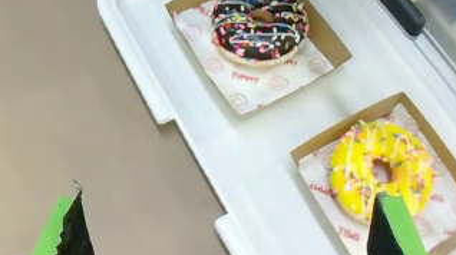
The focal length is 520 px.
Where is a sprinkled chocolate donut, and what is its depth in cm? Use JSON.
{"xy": [261, 25], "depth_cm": 48.7}
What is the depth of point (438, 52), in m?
0.299
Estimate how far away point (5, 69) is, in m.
0.498
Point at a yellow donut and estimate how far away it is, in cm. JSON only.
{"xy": [379, 145], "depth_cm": 42.8}
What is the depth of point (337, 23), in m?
0.532
